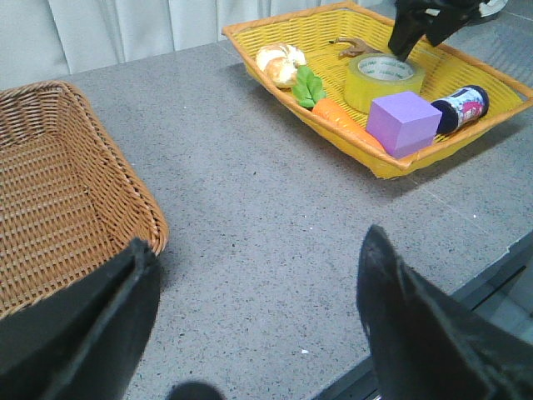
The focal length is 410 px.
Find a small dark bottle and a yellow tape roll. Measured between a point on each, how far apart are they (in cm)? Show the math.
Small dark bottle: pixel (465, 106), depth ≈ 53.3 cm
Yellow tape roll: pixel (367, 85), depth ≈ 56.8 cm
Difference across the image ≈ 12.2 cm
Depth difference = 56.8 − 53.3 = 3.5 cm
Total distance = √(difference across the image² + depth difference²) = √(12.2² + 3.5²) = 12.7 cm
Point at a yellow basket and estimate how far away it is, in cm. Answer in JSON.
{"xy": [308, 29], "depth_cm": 72.3}
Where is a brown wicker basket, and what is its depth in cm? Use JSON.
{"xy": [75, 202], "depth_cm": 43.8}
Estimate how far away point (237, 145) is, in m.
0.55
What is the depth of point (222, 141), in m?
0.55
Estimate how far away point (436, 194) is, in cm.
47.7
